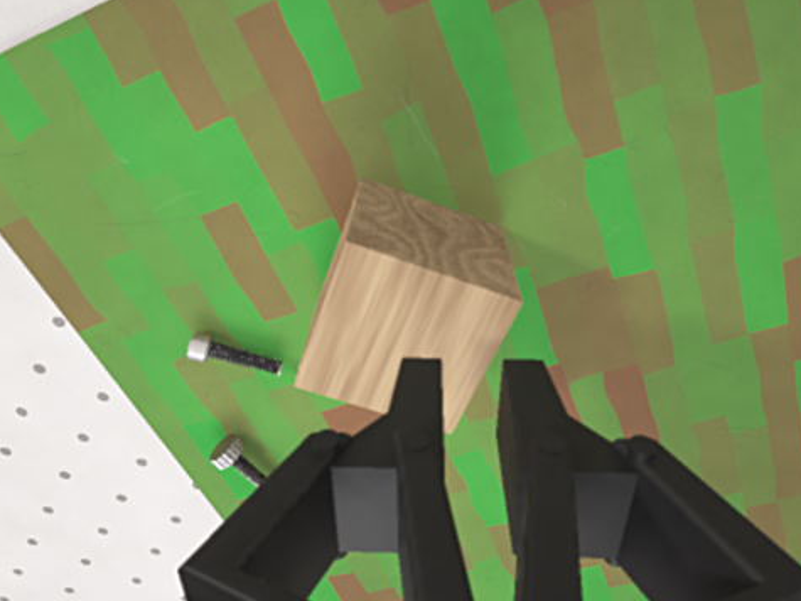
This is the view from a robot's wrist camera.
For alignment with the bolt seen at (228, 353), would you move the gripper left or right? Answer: left
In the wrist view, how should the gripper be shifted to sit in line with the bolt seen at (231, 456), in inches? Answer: 3.0 left, then 2.8 down
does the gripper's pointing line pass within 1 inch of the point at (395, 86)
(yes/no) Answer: no
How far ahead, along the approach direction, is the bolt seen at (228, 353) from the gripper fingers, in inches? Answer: 2.1
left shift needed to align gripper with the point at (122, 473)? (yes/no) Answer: yes
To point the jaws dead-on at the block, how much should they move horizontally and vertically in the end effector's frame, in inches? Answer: 0.5 left, then 0.5 up
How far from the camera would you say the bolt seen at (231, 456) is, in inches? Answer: 8.3
